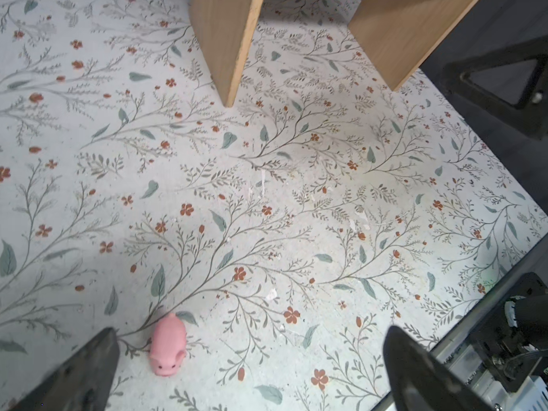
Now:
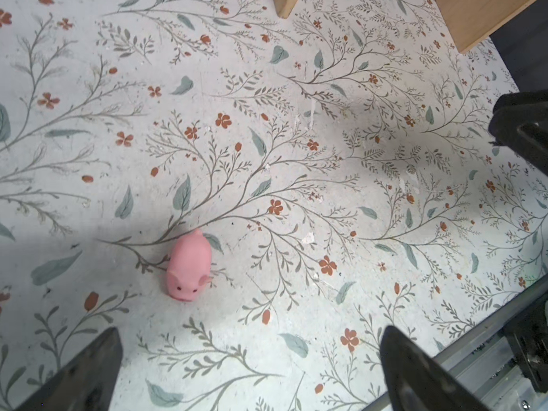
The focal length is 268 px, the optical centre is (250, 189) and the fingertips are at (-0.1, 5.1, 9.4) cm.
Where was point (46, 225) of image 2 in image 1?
[50, 335]
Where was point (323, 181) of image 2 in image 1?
[279, 240]
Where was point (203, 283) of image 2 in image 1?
[180, 358]
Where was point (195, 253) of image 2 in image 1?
[170, 333]
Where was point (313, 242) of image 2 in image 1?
[276, 297]
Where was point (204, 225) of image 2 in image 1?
[179, 304]
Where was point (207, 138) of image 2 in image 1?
[174, 228]
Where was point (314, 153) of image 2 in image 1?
[269, 217]
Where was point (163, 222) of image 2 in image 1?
[144, 310]
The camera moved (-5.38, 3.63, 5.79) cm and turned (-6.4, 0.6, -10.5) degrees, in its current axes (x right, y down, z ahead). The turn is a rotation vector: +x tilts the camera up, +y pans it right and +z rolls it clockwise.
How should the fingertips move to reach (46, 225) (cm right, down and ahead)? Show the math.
Same point in image 1: (50, 335)
Lens distortion: small, but non-square pixels can throw off triangulation
Depth: about 18.9 cm
Right of the camera = (x - centre x) * depth / focal length = (46 - 250) * 18.9 / 268 = -14.4 cm
Down from the camera = (y - centre y) * depth / focal length = (225 - 189) * 18.9 / 268 = 2.5 cm
From the fingertips = (right, down, depth) - fingertips = (-14.4, 2.5, 18.9) - (-0.1, 5.1, 9.4) = (-14.3, -2.6, 9.5) cm
If I closed now, would that point be between the fingertips? no
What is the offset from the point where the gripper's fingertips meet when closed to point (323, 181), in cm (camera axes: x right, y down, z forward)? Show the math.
Same point in image 1: (279, 240)
Lens distortion: small
With the camera's turn undone = (279, 240) rotated by (6.4, -0.6, 10.5) degrees = (269, 214)
Disparity in x = 269 - 323 = -54 px
Pixels from centre = 269 - 250 = 19 px
Depth = (focal length * move right - pixels from centre * move ahead) / disparity = (268 * (-5.38) - 19 * 5.79) / (-54) = (-1441.84 - 110.01) / (-54) = -1551.85 / (-54) = 28.7 cm
Right of the camera = (x - centre x) * depth / focal length = (323 - 250) * 28.7 / 268 = 7.8 cm
Down from the camera = (y - centre y) * depth / focal length = (181 - 189) * 28.7 / 268 = -0.9 cm
From the fingertips = (right, down, depth) - fingertips = (7.8, -0.9, 28.7) - (-0.1, 5.1, 9.4) = (7.9, -6.0, 19.3) cm
If I closed now, would that point be between the fingertips? no
